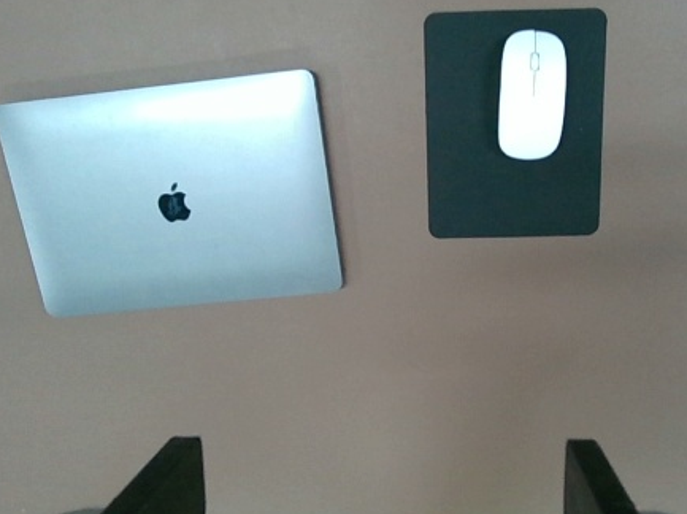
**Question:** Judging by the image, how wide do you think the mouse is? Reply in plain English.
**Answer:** 57 mm wide.

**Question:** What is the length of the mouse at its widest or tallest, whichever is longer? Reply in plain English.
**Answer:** My estimate is 114 mm.

